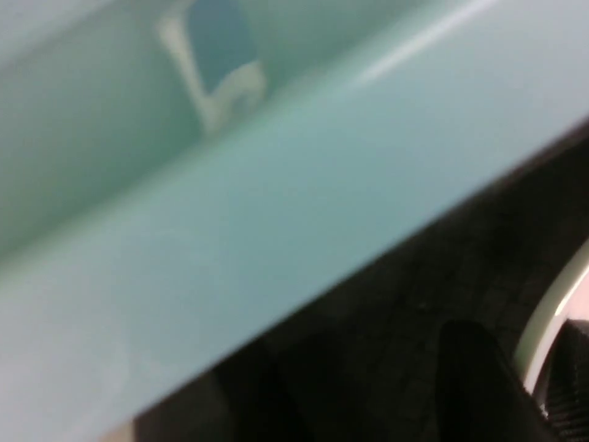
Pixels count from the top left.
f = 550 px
What's the camera's distance to point column 256, row 36? Measure in inches. Tell me briefly.
Point column 256, row 36 has a depth from the camera of 4.3 in.
Tell me if point column 534, row 180 is farther away than point column 234, row 105. True or false?
true
Range to point column 116, row 137? Measure in inches. Tell me briefly.
Point column 116, row 137 is at a depth of 4.2 in.
What's the camera's distance to point column 214, row 91? Measure in inches. Tell me briefly.
The distance from the camera to point column 214, row 91 is 4.3 in.
depth of point column 84, row 107
Measure in inches. Tell me briefly.
The distance between the lens and point column 84, row 107 is 4.1 in.
